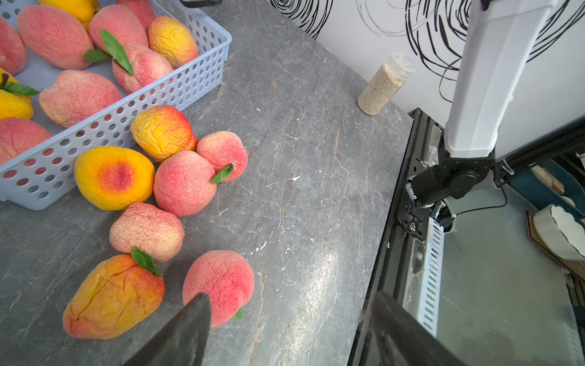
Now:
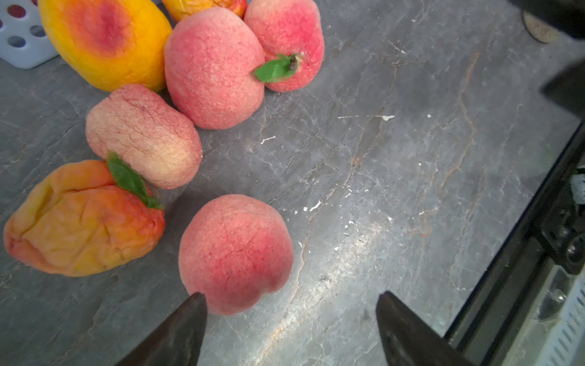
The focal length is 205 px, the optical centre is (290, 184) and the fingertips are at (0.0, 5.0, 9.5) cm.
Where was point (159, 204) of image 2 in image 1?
[160, 273]
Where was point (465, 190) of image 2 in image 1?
[352, 209]
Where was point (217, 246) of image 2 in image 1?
[209, 278]
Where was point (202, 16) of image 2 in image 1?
[178, 160]
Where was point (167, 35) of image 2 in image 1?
[153, 171]
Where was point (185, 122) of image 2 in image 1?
[173, 216]
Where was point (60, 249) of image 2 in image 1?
[110, 313]
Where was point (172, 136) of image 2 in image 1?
[169, 227]
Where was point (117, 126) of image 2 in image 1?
[136, 230]
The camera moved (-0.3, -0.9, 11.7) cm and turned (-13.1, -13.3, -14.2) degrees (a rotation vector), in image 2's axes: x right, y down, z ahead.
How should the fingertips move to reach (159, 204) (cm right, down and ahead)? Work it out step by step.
Same point in image 1: (160, 273)
Lens distortion: small
Corrected for the turn = (160, 273) rotated by (13.1, 13.3, 14.2) degrees = (214, 192)
Shift in x = 214 - 159 = 55 px
Pixels from centre = 214 - 290 = -76 px
Depth = (focal length × move right - pixels from centre × move ahead) / shift = (205 × (-0.3) - (-76) × 11.7) / 55 = (-61.5 - (-889.2)) / 55 = 827.7 / 55 = 15.0 cm
Right of the camera = (x - centre x) × depth / focal length = (159 - 290) × 15.0 / 205 = -9.6 cm
Down from the camera = (y - centre y) × depth / focal length = (204 - 184) × 15.0 / 205 = 1.5 cm
From the fingertips = (right, down, depth) - fingertips = (-9.6, 1.5, 15.0) - (0.0, 5.0, 9.5) = (-9.6, -3.5, 5.5) cm
Is that point where the fingertips would close? no
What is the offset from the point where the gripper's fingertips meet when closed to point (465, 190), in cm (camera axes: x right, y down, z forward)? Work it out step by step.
Same point in image 1: (352, 209)
Lens distortion: small
Corrected for the turn = (352, 209) rotated by (13.1, 13.3, 14.2) degrees = (404, 184)
Shift in x = 404 - 465 = -61 px
Pixels from centre = 404 - 290 = 114 px
Depth = (focal length × move right - pixels from centre × move ahead) / shift = (205 × (-0.3) - 114 × 11.7) / (-61) = (-61.5 - 1333.8) / (-61) = -1395.3 / (-61) = 22.9 cm
Right of the camera = (x - centre x) × depth / focal length = (465 - 290) × 22.9 / 205 = 19.5 cm
Down from the camera = (y - centre y) × depth / focal length = (190 - 184) × 22.9 / 205 = 0.7 cm
From the fingertips = (right, down, depth) - fingertips = (19.5, 0.7, 22.9) - (0.0, 5.0, 9.5) = (19.5, -4.3, 13.4) cm
Is that point where the fingertips would close? no
